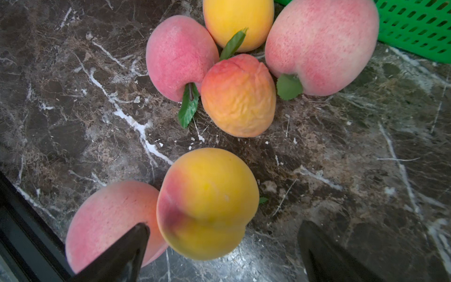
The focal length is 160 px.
### After rotating the image 360 degrees, does the blushed yellow peach @ (207,202) appear to the left of the pink peach @ (110,219)?
No.

### To guard the pink peach @ (110,219) against a sideways collision with the blushed yellow peach @ (207,202), on which side of the pink peach @ (110,219) should a bumper go, right or left?
Right.

